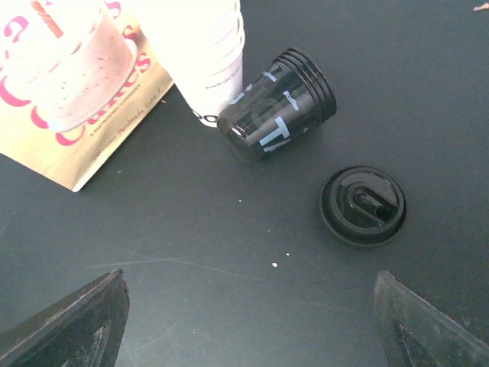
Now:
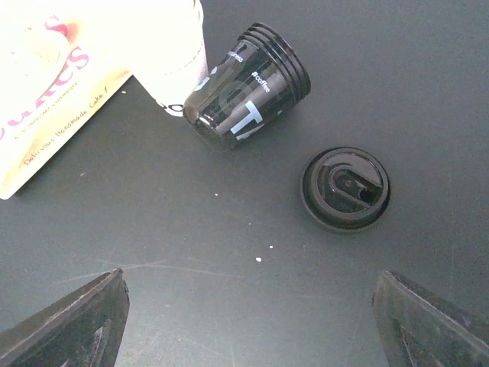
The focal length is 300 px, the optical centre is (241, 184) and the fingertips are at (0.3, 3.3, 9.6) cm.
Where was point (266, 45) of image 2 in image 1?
[298, 68]
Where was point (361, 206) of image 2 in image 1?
[376, 223]
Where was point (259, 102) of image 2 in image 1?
[288, 118]
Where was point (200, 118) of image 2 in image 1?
[233, 129]
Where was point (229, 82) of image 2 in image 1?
[262, 99]
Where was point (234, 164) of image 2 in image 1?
[260, 173]
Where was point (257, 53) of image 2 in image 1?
[290, 75]
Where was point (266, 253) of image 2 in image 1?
[282, 259]
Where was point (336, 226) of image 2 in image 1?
[351, 240]
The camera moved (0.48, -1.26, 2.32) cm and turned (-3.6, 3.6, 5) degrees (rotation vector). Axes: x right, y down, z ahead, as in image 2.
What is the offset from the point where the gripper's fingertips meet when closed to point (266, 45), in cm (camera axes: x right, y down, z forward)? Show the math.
Match in image 1: (298, 68)
Lens distortion: small
Corrected for the turn = (298, 68) rotated by (3.6, -3.6, -5) degrees = (269, 43)
Parallax in x = 269 − 266 = 3 px, too small to triangulate
Depth by eye ≈ 26.6 cm
Right of the camera = (x − centre x) × depth ÷ focal length = (266 − 241) × 26.6 ÷ 300 = 2.2 cm
Down from the camera = (y − centre y) × depth ÷ focal length = (45 − 184) × 26.6 ÷ 300 = -12.3 cm
Offset = (right, down, depth) − fingertips = (2.2, -12.3, 26.6) − (0.3, 3.3, 9.6) = (1.9, -15.6, 17.0) cm
Between the fingers? no
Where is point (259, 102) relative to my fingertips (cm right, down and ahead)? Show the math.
Match in image 1: (288, 118)
Lens distortion: small
Corrected for the turn = (288, 118) rotated by (3.6, -3.6, -5) degrees = (263, 95)
Parallax in y = 95 − 102 = -7 px, too small to triangulate
Depth by eye ≈ 27.4 cm
Right of the camera = (x − centre x) × depth ÷ focal length = (259 − 241) × 27.4 ÷ 300 = 1.6 cm
Down from the camera = (y − centre y) × depth ÷ focal length = (102 − 184) × 27.4 ÷ 300 = -7.5 cm
Offset = (right, down, depth) − fingertips = (1.6, -7.5, 27.4) − (0.3, 3.3, 9.6) = (1.3, -10.8, 17.8) cm
Between the fingers? no
